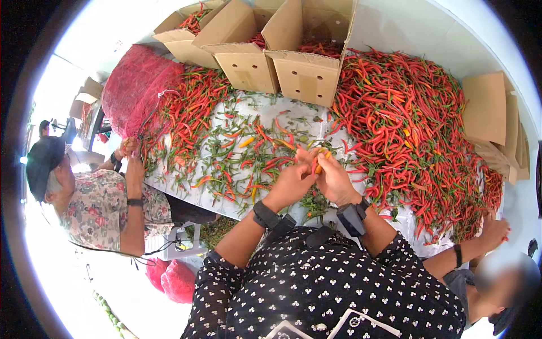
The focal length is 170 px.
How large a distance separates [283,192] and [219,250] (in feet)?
0.555

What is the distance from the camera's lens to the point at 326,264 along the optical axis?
0.219 metres

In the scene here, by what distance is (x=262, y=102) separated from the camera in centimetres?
50.5

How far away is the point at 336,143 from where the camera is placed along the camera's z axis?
0.479m

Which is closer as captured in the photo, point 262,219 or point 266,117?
point 262,219

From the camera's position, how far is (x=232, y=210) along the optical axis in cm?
47.9

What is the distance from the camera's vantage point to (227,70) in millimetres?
398

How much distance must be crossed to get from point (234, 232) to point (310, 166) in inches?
8.26

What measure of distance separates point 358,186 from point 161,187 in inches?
26.24

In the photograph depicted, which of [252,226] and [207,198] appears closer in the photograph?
[252,226]

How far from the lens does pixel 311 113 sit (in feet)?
1.592

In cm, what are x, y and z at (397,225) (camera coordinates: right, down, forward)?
(34.1, 14.1, 43.9)

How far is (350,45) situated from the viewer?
484 millimetres

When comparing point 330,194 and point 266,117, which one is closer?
point 330,194

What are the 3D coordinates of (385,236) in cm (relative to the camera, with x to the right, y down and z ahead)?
(20.2, 11.7, 30.0)

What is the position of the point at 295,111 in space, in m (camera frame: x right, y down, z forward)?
(0.026, -0.205, 0.493)

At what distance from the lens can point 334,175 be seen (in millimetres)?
334

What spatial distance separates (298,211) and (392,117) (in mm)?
373

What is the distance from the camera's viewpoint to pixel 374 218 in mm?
322

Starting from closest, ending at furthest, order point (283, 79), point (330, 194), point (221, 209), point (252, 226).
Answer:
point (252, 226), point (330, 194), point (283, 79), point (221, 209)

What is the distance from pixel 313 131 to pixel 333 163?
16.6 cm

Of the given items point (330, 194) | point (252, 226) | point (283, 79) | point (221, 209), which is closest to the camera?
point (252, 226)

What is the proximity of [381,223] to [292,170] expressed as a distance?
21.7 centimetres
